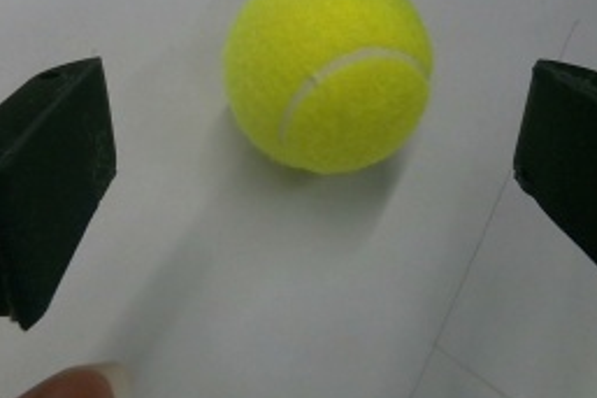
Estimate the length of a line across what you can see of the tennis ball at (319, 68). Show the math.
True span ≈ 6.1 cm
Endpoints: (224, 68), (430, 68)
Apparent span = 430 - 224 = 206 px
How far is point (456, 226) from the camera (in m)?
0.183
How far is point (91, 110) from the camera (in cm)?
9.0
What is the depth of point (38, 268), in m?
0.074
